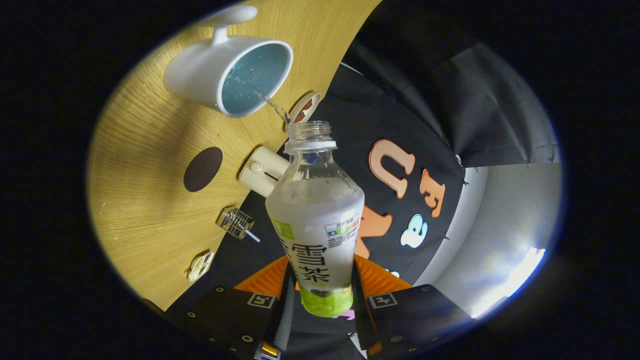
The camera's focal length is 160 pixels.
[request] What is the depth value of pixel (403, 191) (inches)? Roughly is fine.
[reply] 33 in.
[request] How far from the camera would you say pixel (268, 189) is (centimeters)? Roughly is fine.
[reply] 40 cm.
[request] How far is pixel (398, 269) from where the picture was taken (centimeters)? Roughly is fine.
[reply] 84 cm.
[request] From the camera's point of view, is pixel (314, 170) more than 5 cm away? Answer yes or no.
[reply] Yes.
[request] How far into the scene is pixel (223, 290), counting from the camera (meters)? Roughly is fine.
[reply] 0.06 m.
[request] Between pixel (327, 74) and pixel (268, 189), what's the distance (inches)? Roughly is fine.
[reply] 20 in.
